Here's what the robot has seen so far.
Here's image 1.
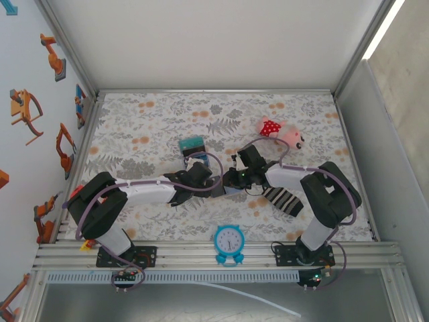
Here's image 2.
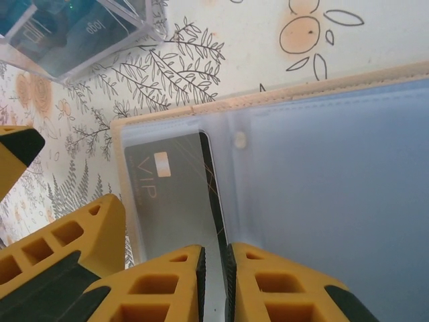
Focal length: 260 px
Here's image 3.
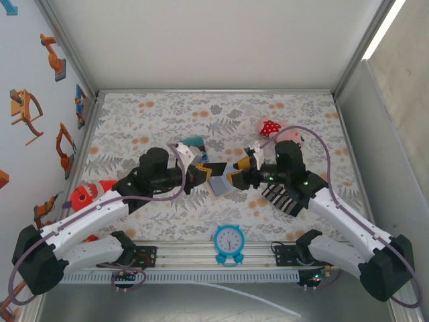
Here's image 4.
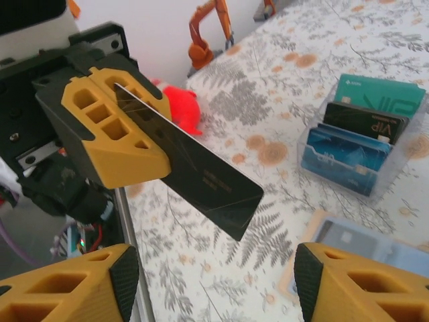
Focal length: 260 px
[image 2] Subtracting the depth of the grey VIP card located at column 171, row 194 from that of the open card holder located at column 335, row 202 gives -4.4 cm.
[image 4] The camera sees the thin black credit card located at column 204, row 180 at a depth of 12.5 cm.
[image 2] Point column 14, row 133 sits 16.8 cm from the camera.
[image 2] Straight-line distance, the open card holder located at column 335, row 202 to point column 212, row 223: 5.3 cm.
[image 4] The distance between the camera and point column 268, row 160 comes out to 39.9 cm.
